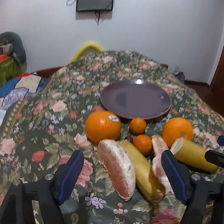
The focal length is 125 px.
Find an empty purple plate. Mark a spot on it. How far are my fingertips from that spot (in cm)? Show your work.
Where the fingertips would meet: pixel (122, 151), depth ≈ 13.1 cm
Empty purple plate: pixel (136, 99), depth ≈ 34.9 cm
Ahead = object depth - fingertip depth = 34.9 - 13.1 = 21.8 cm
Right of the fingertips ≈ 3.8 cm
Down from the fingertips ≈ -9.1 cm
Straight-line distance = √(ahead² + right² + down²) = √(21.8² + 3.8² + (-9.1)²) = 23.9 cm
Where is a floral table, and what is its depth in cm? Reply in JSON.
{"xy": [21, 130], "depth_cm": 24.8}
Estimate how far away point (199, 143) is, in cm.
23.8
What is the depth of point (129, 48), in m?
1.390
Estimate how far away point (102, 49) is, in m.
1.322
